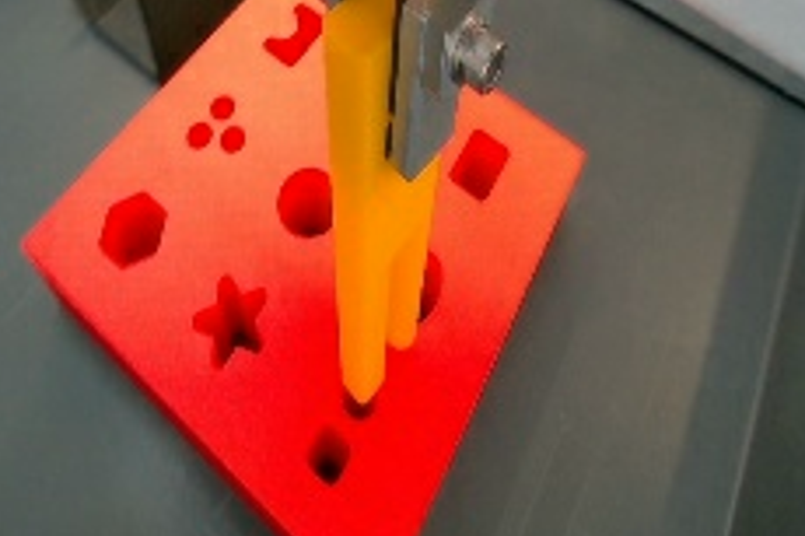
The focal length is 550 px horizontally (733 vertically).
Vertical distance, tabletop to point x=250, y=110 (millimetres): 49
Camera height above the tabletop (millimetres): 305
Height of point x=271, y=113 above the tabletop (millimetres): 49
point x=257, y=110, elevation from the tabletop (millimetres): 49
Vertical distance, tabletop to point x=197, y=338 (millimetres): 49
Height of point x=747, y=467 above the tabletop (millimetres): 0
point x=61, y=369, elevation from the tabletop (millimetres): 0
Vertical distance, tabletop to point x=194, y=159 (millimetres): 49
